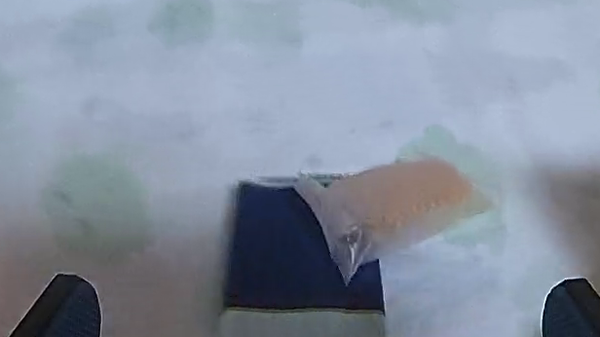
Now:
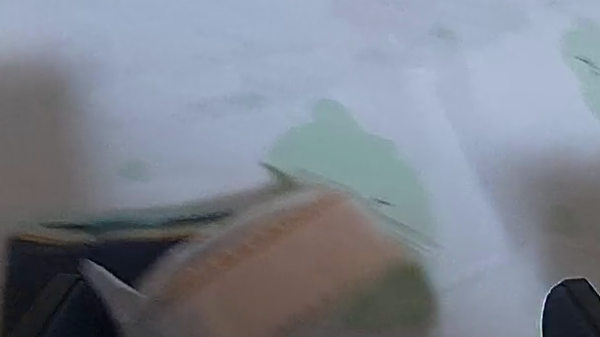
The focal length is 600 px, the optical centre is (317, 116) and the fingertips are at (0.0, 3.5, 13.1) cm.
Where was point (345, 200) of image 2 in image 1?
[449, 165]
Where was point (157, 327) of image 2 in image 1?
[333, 213]
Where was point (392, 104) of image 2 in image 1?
[478, 126]
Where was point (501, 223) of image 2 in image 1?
[552, 193]
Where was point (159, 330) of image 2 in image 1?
[334, 214]
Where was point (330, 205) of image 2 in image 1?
[439, 165]
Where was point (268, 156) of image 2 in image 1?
[398, 153]
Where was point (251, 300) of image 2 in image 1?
[388, 202]
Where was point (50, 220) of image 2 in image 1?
[262, 177]
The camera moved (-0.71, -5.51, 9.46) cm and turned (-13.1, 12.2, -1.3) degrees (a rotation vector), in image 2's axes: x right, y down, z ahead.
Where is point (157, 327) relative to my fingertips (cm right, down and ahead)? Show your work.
In image 1: (333, 213)
Lens distortion: large, but it has little effect on this depth
With the camera's turn undone = (333, 213) rotated by (13.1, -12.2, 1.3) degrees = (203, 74)
Parallax in y = 74 - 327 = -253 px
Pixels from centre = 74 - 116 = -42 px
Depth = (focal length * move down - pixels from centre * move ahead) / parallax = (600 * (-5.51) - (-42) * 9.46) / (-253) = (-3306 - (-397.32)) / (-253) = -2908.68 / (-253) = 11.5 cm
Right of the camera: about -3.3 cm
Down from the camera: about 4.4 cm
Offset = (right, down, depth) - fingertips = (-3.3, 4.4, 11.5) - (0.0, 3.5, 13.1) = (-3.3, 0.9, -1.6) cm
Between the fingers? maybe
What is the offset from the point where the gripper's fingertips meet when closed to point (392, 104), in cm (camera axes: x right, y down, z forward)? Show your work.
In image 1: (478, 126)
Lens distortion: small
With the camera's turn undone = (478, 126) rotated by (13.1, -12.2, 1.3) degrees = (349, -9)
Parallax in y = -9 - 104 = -113 px
Pixels from centre = -9 - 116 = -125 px
Depth = (focal length * move down - pixels from centre * move ahead) / parallax = (600 * (-5.51) - (-125) * 9.46) / (-113) = (-3306 - (-1182.5)) / (-113) = -2123.5 / (-113) = 18.8 cm
Right of the camera = (x - centre x) * depth / focal length = (392 - 317) * 18.8 / 600 = 2.4 cm
Down from the camera = (y - centre y) * depth / focal length = (104 - 116) * 18.8 / 600 = -0.4 cm
Offset = (right, down, depth) - fingertips = (2.4, -0.4, 18.8) - (0.0, 3.5, 13.1) = (2.4, -3.9, 5.7) cm
Between the fingers? no
